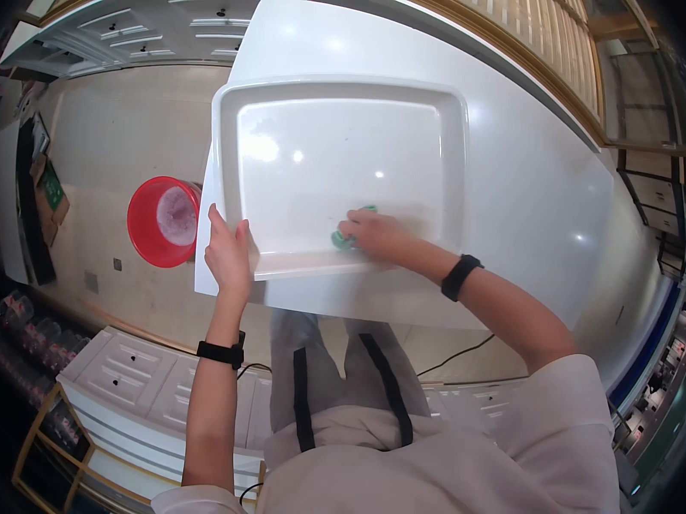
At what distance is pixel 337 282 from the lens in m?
0.479

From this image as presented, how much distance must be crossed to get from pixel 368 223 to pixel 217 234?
0.225 metres

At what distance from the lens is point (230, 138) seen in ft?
1.209

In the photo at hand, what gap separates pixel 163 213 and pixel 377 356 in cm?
102.7

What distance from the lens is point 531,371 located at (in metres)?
0.196

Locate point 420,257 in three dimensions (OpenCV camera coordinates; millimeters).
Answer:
(103, 1, 343)

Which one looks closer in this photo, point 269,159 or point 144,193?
point 269,159

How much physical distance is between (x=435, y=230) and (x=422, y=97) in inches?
9.81

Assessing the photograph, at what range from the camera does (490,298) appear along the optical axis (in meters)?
0.258

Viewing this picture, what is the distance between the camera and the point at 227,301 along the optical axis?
339 mm

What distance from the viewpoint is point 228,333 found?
0.320 metres

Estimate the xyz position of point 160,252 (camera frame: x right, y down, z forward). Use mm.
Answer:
(-691, -16, 826)

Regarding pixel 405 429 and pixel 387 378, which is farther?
pixel 387 378

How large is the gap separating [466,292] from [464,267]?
36 millimetres

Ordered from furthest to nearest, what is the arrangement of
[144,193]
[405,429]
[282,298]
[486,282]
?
[144,193] > [282,298] > [405,429] > [486,282]

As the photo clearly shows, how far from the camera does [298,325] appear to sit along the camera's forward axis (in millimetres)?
787

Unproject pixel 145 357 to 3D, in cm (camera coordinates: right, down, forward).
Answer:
(-104.5, 53.8, 103.7)

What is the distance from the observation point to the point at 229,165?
1.258 feet

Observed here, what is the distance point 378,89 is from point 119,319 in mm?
1623

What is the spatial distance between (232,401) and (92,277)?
1.523 m

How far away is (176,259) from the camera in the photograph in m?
0.857

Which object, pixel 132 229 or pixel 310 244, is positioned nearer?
pixel 310 244

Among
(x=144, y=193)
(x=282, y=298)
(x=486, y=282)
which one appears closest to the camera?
(x=486, y=282)
